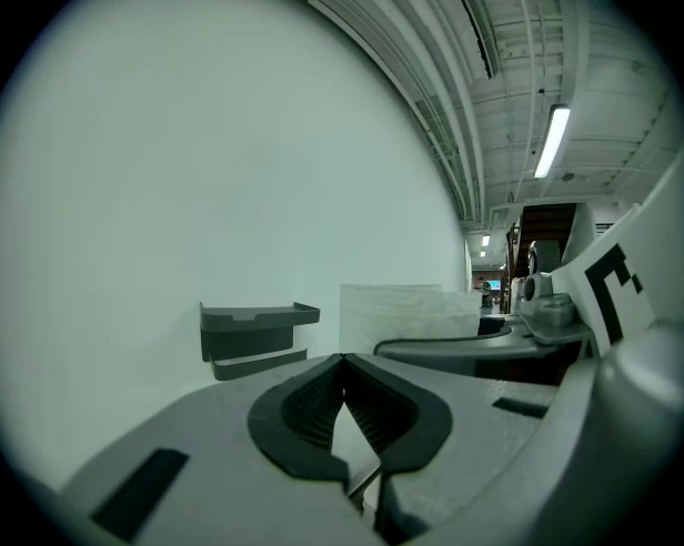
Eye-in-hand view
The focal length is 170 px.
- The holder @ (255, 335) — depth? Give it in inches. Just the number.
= 10.5
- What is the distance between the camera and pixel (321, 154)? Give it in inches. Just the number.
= 15.7
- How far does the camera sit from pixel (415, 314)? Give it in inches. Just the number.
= 4.0
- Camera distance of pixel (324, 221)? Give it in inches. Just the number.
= 15.9
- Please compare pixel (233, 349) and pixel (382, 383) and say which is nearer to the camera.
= pixel (382, 383)
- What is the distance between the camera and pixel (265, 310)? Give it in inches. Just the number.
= 10.8
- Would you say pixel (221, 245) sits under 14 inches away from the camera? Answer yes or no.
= yes
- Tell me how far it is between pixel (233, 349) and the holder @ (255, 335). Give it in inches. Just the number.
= 1.8
